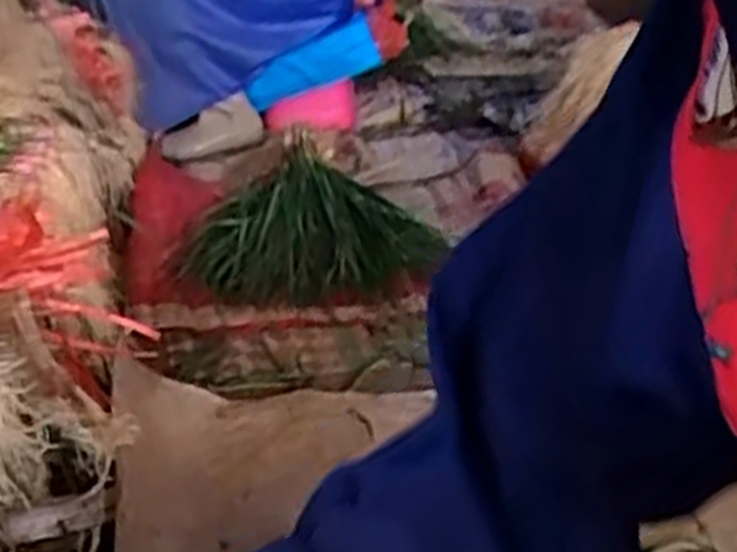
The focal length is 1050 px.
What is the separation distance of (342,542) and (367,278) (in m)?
1.274

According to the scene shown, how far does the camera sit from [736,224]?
0.816 ft

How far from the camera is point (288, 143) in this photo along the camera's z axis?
2.036 meters

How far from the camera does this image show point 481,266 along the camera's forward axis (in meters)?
0.419

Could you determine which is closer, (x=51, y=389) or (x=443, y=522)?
(x=443, y=522)

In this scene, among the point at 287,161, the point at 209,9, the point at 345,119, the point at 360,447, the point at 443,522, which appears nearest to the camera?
the point at 443,522

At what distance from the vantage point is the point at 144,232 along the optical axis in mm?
1649

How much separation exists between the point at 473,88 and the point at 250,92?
678 mm

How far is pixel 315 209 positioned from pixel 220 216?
6.80 inches

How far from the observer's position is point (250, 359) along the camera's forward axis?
1457mm

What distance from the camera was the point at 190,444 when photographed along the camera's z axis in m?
1.219

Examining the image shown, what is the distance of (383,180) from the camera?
210.0cm

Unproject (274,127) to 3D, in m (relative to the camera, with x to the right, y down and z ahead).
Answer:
(-0.211, -0.330, 2.344)

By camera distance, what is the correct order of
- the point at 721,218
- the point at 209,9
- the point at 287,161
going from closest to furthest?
the point at 721,218 → the point at 287,161 → the point at 209,9

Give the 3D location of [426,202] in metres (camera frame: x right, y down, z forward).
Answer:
(0.104, -0.134, 1.925)

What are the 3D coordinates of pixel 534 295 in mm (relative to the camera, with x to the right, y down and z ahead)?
(57, 7, 364)

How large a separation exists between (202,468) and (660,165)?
0.982 m

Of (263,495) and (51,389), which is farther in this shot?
(263,495)

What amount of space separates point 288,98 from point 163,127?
313mm

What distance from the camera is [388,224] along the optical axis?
182.2cm

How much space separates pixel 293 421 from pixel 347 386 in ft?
0.338

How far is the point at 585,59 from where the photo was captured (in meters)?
1.867

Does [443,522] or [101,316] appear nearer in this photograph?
[443,522]
